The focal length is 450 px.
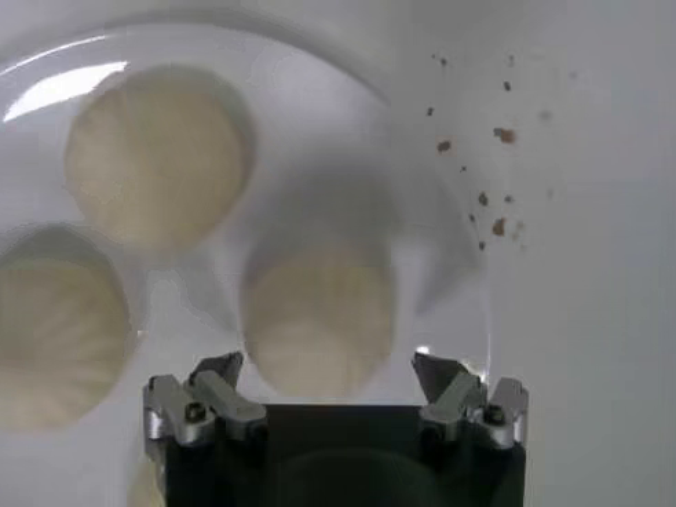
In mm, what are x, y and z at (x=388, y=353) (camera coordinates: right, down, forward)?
(29, 57, 262)

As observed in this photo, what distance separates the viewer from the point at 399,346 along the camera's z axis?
0.266 metres

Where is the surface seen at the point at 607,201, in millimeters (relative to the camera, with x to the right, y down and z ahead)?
(173, -33, 300)

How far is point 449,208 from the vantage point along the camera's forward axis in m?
0.258

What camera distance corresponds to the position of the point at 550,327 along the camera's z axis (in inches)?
11.58

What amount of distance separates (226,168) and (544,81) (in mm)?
202

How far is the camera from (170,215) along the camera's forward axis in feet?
0.749

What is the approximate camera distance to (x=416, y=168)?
0.821 ft

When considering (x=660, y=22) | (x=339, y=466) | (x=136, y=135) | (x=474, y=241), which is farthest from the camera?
(x=660, y=22)

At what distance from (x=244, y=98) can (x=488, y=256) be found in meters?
0.169

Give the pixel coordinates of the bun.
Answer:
(320, 320)

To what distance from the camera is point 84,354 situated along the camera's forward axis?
21.4 centimetres

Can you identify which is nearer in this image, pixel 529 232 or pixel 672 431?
pixel 529 232

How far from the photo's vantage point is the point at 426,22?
0.869 ft

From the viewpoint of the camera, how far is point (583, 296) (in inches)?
11.78

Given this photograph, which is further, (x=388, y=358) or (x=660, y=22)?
(x=660, y=22)

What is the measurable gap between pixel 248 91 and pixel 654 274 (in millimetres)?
286

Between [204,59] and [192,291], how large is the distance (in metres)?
0.116
